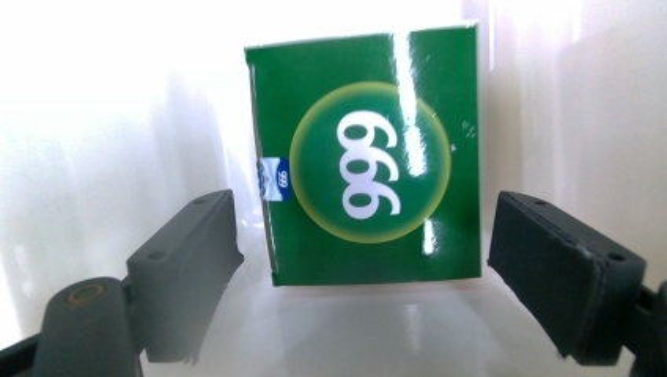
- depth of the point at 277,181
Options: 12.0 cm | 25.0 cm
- 12.0 cm
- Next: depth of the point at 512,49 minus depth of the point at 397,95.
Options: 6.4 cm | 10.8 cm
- 6.4 cm
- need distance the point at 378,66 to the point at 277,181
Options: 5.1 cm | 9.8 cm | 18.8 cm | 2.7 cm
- 5.1 cm
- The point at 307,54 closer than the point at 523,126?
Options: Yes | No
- Yes
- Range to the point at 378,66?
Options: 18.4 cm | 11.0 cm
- 11.0 cm
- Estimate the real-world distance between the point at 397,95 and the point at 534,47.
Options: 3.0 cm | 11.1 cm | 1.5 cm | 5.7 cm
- 11.1 cm
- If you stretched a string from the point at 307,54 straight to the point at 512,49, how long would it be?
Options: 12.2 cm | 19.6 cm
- 12.2 cm
